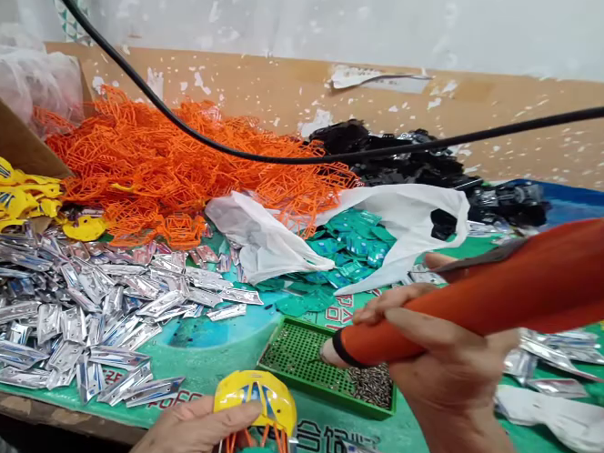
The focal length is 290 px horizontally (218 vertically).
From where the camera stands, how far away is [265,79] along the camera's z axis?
786mm

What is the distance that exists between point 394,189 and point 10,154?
25.61 inches

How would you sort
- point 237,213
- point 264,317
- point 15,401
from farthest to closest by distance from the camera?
point 237,213
point 264,317
point 15,401

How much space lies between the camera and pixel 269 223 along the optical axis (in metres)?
0.43

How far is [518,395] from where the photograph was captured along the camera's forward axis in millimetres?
340

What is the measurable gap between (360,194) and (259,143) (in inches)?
9.38

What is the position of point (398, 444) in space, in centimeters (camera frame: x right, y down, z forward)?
(9.0, 26.9, 25.8)

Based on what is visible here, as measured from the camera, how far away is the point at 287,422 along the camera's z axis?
20.1cm

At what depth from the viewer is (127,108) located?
60.7 centimetres

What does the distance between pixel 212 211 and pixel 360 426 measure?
1.535 feet

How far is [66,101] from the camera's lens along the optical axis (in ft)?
1.79

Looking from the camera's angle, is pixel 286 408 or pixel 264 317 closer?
pixel 286 408

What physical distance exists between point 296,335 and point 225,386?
0.14 meters

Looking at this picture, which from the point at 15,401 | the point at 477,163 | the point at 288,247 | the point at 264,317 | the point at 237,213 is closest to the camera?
the point at 15,401

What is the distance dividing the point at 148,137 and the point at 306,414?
652 mm

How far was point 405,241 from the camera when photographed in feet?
1.65

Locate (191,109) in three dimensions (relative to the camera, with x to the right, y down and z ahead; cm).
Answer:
(-27.2, -37.6, 71.9)

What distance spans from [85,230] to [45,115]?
1.057ft

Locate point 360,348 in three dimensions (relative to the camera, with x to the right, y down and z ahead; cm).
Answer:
(4.3, 12.1, 21.6)

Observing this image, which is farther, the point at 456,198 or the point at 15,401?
the point at 456,198

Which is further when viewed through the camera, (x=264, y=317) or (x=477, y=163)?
(x=477, y=163)

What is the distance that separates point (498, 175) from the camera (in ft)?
3.12

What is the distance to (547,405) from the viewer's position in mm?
333
